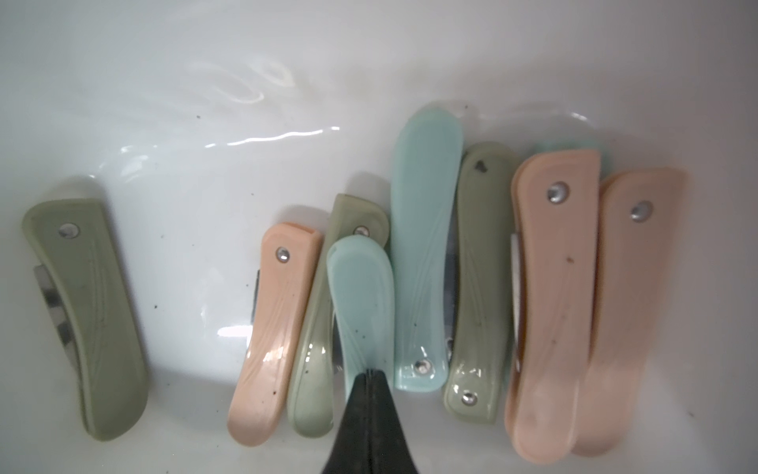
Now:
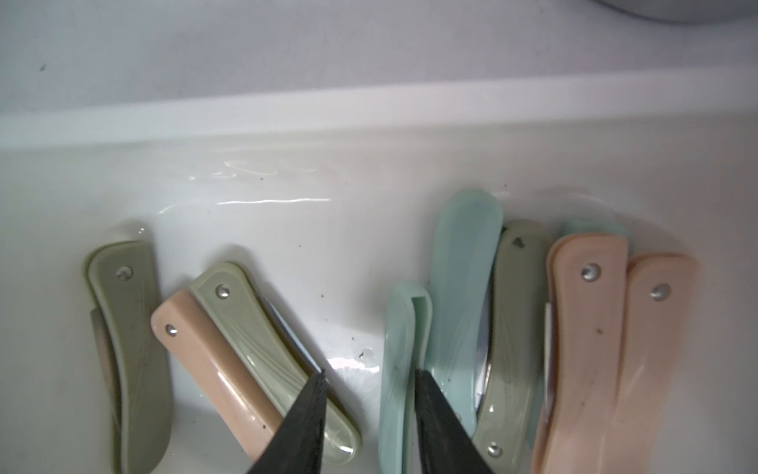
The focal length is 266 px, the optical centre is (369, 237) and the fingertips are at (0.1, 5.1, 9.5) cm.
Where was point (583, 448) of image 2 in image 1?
[557, 390]
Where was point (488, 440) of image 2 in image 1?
[461, 388]
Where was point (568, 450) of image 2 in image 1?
[540, 393]
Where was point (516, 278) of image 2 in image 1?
[480, 208]
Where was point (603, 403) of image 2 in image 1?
[578, 340]
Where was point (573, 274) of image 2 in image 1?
[538, 196]
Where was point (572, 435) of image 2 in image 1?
[544, 377]
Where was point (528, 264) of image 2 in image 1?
[492, 191]
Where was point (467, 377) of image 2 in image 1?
[435, 321]
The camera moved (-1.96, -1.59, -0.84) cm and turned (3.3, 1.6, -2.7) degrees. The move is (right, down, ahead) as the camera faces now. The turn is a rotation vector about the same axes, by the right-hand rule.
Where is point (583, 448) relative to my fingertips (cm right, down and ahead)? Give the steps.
Same point in image 1: (557, 390)
Lens distortion: small
Corrected for the turn = (557, 390) rotated by (-3.3, -1.6, 2.7) degrees = (545, 417)
Shift in x = 545 − 583 = -38 px
Pixels from centre = 545 − 369 = 176 px
Depth = (focal length × move right − pixels from centre × move ahead) ÷ shift = (266 × (-1.96) − 176 × (-0.84)) ÷ (-38) = (-521.36 − (-147.84)) ÷ (-38) = -373.52 ÷ (-38) = 9.8 cm
Right of the camera ≈ 7.9 cm
Down from the camera ≈ 7.3 cm
From the fingertips = (right, down, depth) − fingertips = (7.9, 7.3, 9.8) − (0.1, 5.1, 9.5) = (7.8, 2.2, 0.3) cm
Between the fingers? no
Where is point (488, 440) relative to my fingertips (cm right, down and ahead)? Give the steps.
Same point in image 1: (461, 388)
Lens distortion: small
Corrected for the turn = (461, 388) rotated by (-3.3, -1.6, 2.7) degrees = (448, 412)
Shift in x = 448 − 488 = -40 px
Pixels from centre = 448 − 369 = 79 px
Depth = (focal length × move right − pixels from centre × move ahead) ÷ shift = (266 × (-1.96) − 79 × (-0.84)) ÷ (-40) = (-521.36 − (-66.36)) ÷ (-40) = -455 ÷ (-40) = 11.4 cm
Right of the camera ≈ 5.1 cm
Down from the camera ≈ 8.2 cm
From the fingertips = (right, down, depth) − fingertips = (5.1, 8.2, 11.4) − (0.1, 5.1, 9.5) = (5.0, 3.1, 1.9) cm
Between the fingers? no
